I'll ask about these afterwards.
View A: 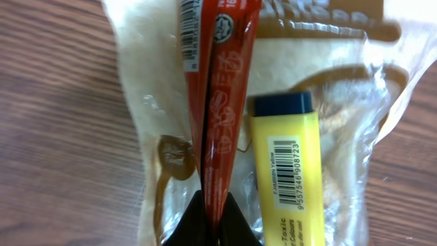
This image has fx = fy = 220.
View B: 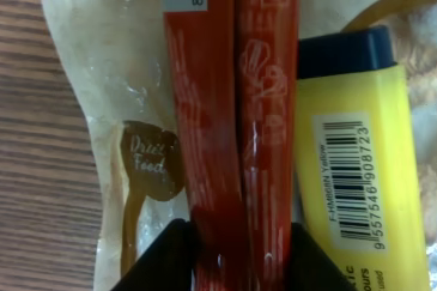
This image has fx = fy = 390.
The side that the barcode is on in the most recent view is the right.
